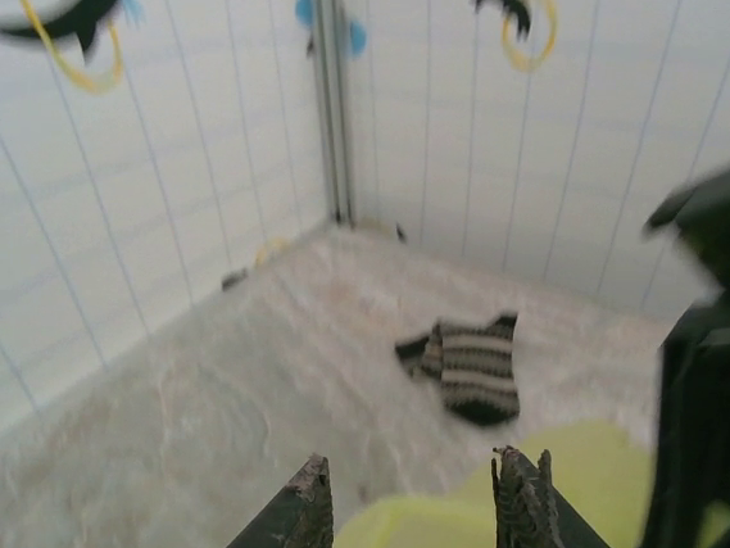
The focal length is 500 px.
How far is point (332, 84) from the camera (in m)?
0.743
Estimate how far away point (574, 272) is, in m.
0.738
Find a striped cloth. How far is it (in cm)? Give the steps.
Position in the image: (466, 357)
Edge pixels: (409, 372), (511, 369)
Apparent size = √((511 - 409)² + (372 - 369)²) = 102 px
Physical size ≈ 11.0 cm
Distance from the camera = focal length · physical size / apparent size = 500 · 11.0 / 102 = 53.9 cm
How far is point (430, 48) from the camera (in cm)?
67.0
